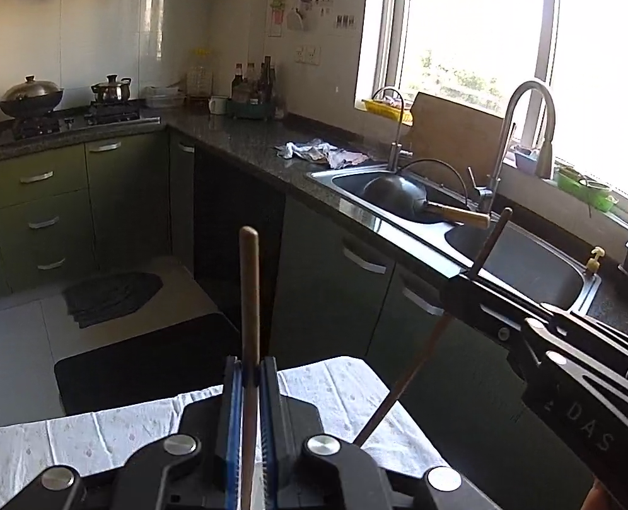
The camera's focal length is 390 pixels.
For this image, determine the depth of point [345, 291].
a) 97.7 centimetres
b) 143.0 centimetres
Answer: a)
Distance from camera: which is greater, point [133, 111] or point [551, 409]?
a) point [551, 409]
b) point [133, 111]
Answer: b)
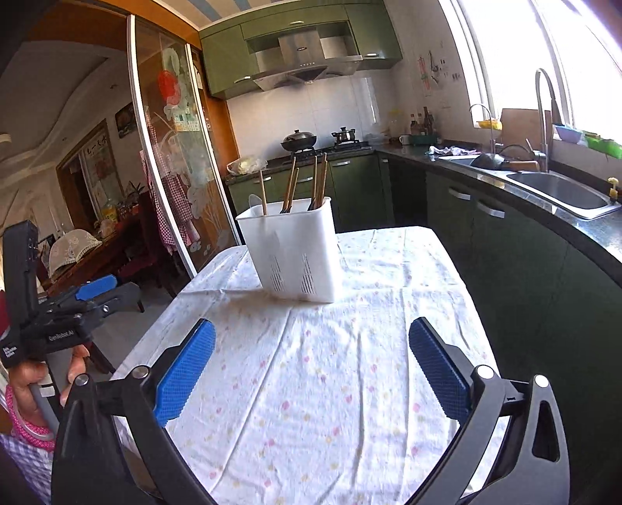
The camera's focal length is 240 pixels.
For this image, determine the depth of point [184, 277].
a) 88.1 centimetres
b) 220.0 centimetres
c) 139.2 centimetres
Answer: b)
Distance from camera: which is greater, point [447, 113] or point [270, 177]?
a) point [447, 113]
b) point [270, 177]
Answer: b)
